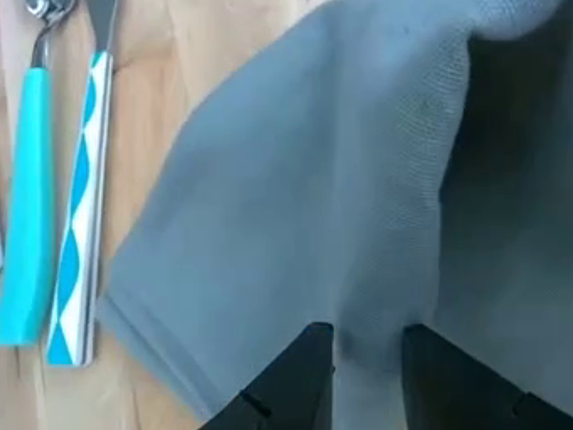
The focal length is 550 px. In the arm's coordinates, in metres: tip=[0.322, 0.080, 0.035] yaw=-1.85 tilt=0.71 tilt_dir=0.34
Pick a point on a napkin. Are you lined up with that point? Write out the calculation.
Napkin: pixel (368, 304)
Going straight down, the gripper lands at: (391, 357)
Error right in the image: about -0.004 m
Error up in the image: about 0.010 m
Image right, in the arm's axes = (cos(yaw), sin(yaw)) = (cos(-1.85), sin(-1.85)) = (-0.276, -0.961)
Image up, in the arm's axes = (-sin(yaw), cos(yaw)) = (0.961, -0.276)
Move = error right * image right + error up * image up = -0.004 * (-0.276, -0.961) + 0.010 * (0.961, -0.276) = (0.011, 0.001) m
New position = tip + move = (0.322, 0.080) + (0.011, 0.001) = (0.333, 0.081) m
Length of the move = sqrt(0.011^2 + 0.001^2) = 0.011 m
Lined up (within 0.02 m)? 0.011 < 0.02, so yes
